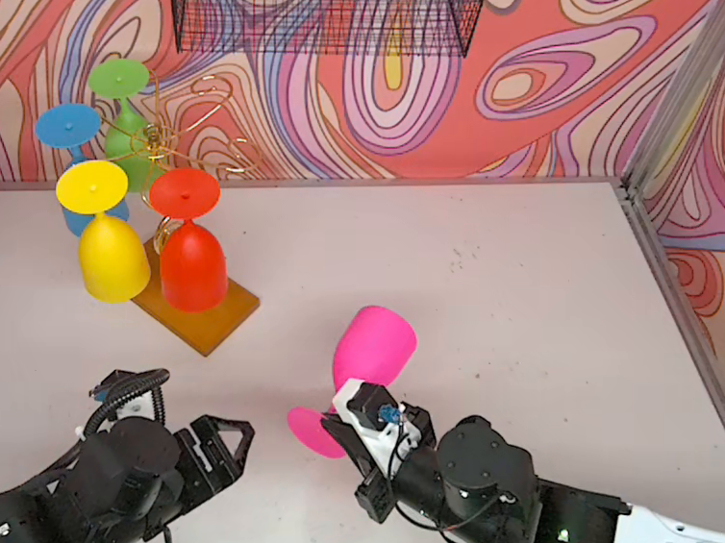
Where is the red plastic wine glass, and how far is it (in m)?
(193, 273), 0.851 m
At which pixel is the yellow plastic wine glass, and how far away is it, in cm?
(114, 263), 82.8 cm
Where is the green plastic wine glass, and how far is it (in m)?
(128, 141), 0.838 m
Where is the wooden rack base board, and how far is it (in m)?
(207, 330), 1.027 m
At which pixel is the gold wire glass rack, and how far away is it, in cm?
(156, 147), 83.8 cm
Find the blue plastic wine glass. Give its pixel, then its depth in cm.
(70, 126), 82.4 cm
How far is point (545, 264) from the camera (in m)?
1.132
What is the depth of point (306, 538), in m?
0.849
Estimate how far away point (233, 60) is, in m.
1.104
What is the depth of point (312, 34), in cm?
107.9
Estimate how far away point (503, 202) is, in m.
1.238
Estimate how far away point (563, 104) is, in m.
1.172
